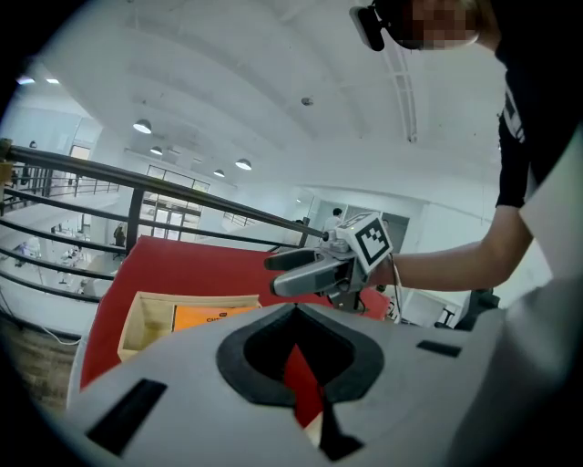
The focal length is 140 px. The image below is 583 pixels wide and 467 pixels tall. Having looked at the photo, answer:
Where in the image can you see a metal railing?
[137,196]

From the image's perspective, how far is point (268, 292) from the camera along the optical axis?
48.8cm

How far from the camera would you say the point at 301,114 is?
9.174 feet

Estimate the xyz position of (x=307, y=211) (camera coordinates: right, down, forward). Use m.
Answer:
(0.536, -0.877, 5.319)

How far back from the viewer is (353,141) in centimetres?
287.9

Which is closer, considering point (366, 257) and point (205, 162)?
point (366, 257)

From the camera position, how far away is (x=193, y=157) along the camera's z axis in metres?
4.798

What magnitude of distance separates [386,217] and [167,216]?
9.660m

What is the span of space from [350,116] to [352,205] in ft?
9.654

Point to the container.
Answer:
(145, 319)

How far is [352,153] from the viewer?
9.485ft

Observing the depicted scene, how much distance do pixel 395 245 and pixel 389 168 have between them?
2.778 metres

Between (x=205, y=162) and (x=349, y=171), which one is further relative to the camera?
(x=205, y=162)

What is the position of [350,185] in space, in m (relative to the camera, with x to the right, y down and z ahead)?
(1.258, -1.068, 2.843)

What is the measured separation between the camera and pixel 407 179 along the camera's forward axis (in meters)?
2.043

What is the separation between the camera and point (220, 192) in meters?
6.352

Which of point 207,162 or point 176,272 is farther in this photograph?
point 207,162

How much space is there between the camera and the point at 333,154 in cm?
322.2

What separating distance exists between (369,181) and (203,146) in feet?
21.324
